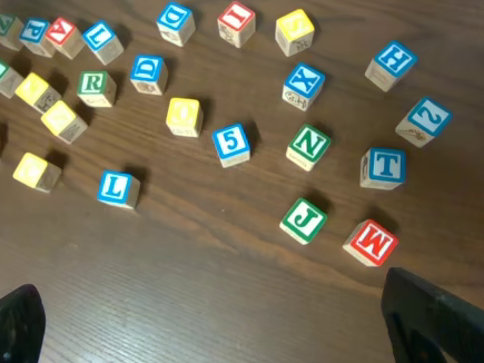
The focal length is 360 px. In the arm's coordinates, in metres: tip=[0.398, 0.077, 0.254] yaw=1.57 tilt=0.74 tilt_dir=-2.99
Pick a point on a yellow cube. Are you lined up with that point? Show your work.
Yellow cube: at (185, 116)
Where the gripper would land if lowered vertically: (240, 294)
Offset right in the picture ≈ -0.050 m
Offset up in the picture ≈ 0.171 m
Picture right, in the arm's axes = (cos(yaw), sin(yaw)) = (cos(1.57), sin(1.57)) = (0.001, 1.000)
Picture up, in the arm's axes = (-sin(yaw), cos(yaw)) = (-1.000, 0.001)
Move = offset right × picture right + offset up × picture up = -0.050 × (0.001, 1.000) + 0.171 × (-1.000, 0.001) = (-0.171, -0.050) m
Target = tip + move = (0.398, 0.077) + (-0.171, -0.050) = (0.227, 0.027) m
Length of the move = √((-0.171)² + (-0.050)²) = 0.178 m
Lined up (within 0.02 m)? 0.178 ≥ 0.02, so no
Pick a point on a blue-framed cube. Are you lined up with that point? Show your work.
Blue-framed cube: at (382, 168)
Where the gripper would land if lowered vertically: (240, 294)
Offset right in the picture ≈ 0.130 m
Offset up in the picture ≈ 0.109 m
Picture right, in the arm's axes = (cos(yaw), sin(yaw)) = (cos(1.57), sin(1.57)) = (0.001, 1.000)
Picture up, in the arm's axes = (-sin(yaw), cos(yaw)) = (-1.000, 0.001)
Move = offset right × picture right + offset up × picture up = 0.130 × (0.001, 1.000) + 0.109 × (-1.000, 0.001) = (-0.109, 0.130) m
Target = tip + move = (0.398, 0.077) + (-0.109, 0.130) = (0.289, 0.207) m
Length of the move = √((-0.109)² + 0.130²) = 0.170 m
Lined up (within 0.02 m)? 0.170 ≥ 0.02, so no
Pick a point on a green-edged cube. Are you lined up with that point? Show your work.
Green-edged cube: at (303, 221)
Where the gripper would land if lowered vertically: (240, 294)
Offset right in the picture ≈ 0.058 m
Offset up in the picture ≈ 0.063 m
Picture right, in the arm's axes = (cos(yaw), sin(yaw)) = (cos(1.57), sin(1.57)) = (0.001, 1.000)
Picture up, in the arm's axes = (-sin(yaw), cos(yaw)) = (-1.000, 0.001)
Move = offset right × picture right + offset up × picture up = 0.058 × (0.001, 1.000) + 0.063 × (-1.000, 0.001) = (-0.063, 0.058) m
Target = tip + move = (0.398, 0.077) + (-0.063, 0.058) = (0.335, 0.135) m
Length of the move = √((-0.063)² + 0.058²) = 0.086 m
Lined up (within 0.02 m)? 0.086 ≥ 0.02, so no
